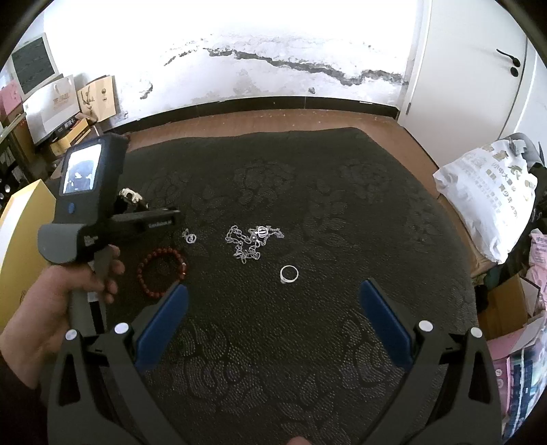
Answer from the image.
Between the cracked white wall seen at (273, 68) and the point seen at (190, 236), which is further from where the shot was taken?
The cracked white wall lies farther out.
If you measured straight from the cracked white wall seen at (273, 68) to the point at (110, 245) with a ruler, what would you get? [cm]
About 145.5cm.
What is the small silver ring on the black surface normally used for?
It is normally worn on a finger as jewellery.
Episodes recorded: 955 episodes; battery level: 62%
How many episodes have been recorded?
955 episodes
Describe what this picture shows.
A hand holds a black device with a small screen over a black table with several pieces of jewellery on it, with dark gripper jaws at the bottom and a cracked white wall behind.
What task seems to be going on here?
Someone seems to be using a hand-held gripper to handle small pieces of jewellery on a black table.
